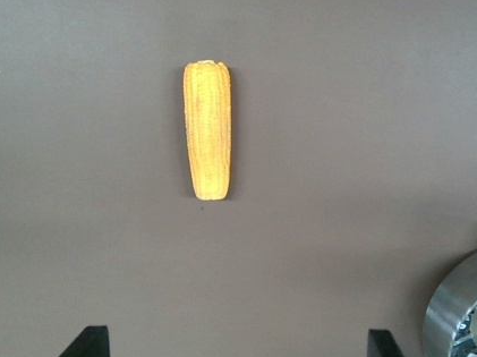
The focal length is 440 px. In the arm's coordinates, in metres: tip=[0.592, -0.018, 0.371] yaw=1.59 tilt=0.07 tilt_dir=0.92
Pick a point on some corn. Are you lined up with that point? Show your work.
Corn: at (206, 81)
Where the gripper would land: (243, 181)
Gap right in the image ~ -0.036 m
Gap up in the image ~ 0.116 m
Image right, in the arm's axes = (cos(yaw), sin(yaw)) = (cos(1.59), sin(1.59)) = (-0.019, 1.000)
Image up, in the arm's axes = (-sin(yaw), cos(yaw)) = (-1.000, -0.019)
Move = gap right * image right + gap up * image up = -0.036 * (-0.019, 1.000) + 0.116 * (-1.000, -0.019) = (-0.115, -0.038) m
Goal = tip + move = (0.592, -0.018) + (-0.115, -0.038) = (0.477, -0.056) m
Length of the move = sqrt((-0.115)**2 + (-0.038)**2) = 0.121 m
Lined up (within 0.02 m)? 0.121 >= 0.02, so no
